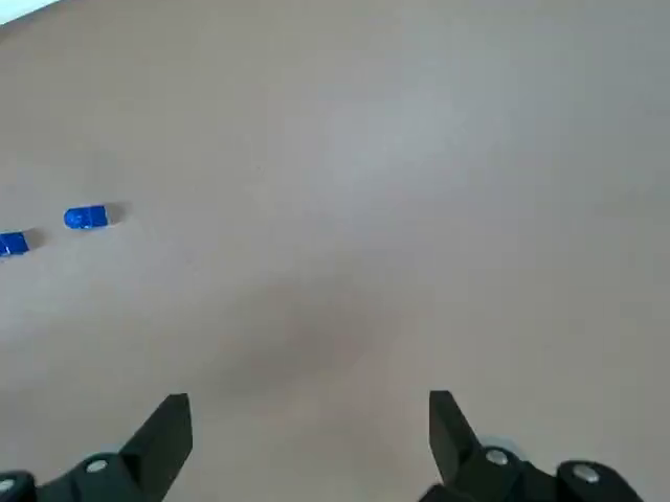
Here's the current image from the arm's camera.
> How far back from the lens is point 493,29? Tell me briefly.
Estimated at 57.0 centimetres.
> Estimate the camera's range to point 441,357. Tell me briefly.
Close to 63.4 centimetres.
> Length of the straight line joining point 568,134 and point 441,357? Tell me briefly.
Around 38.2 centimetres.
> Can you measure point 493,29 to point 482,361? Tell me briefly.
I'd say 49.1 centimetres.
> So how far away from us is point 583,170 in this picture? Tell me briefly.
59.1 centimetres from the camera.
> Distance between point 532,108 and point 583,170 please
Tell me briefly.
The distance is about 12.0 centimetres.
